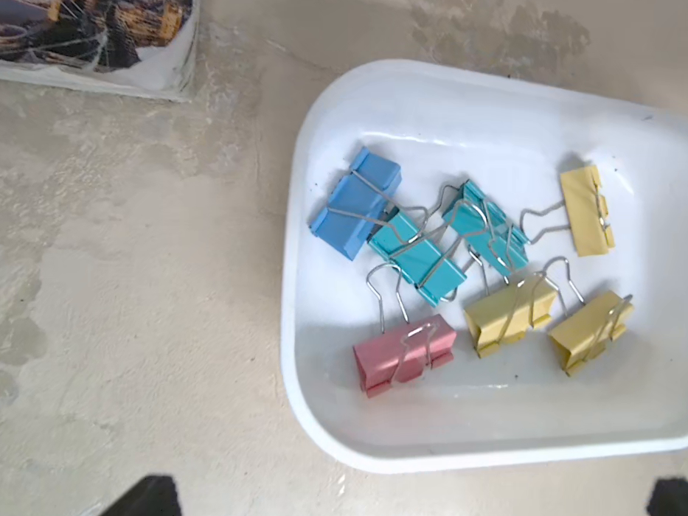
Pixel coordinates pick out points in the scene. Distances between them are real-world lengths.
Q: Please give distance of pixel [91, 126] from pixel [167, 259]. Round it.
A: Approximately 0.07 m.
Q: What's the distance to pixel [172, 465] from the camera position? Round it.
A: Approximately 0.25 m.
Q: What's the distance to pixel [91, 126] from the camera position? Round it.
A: Approximately 0.25 m.
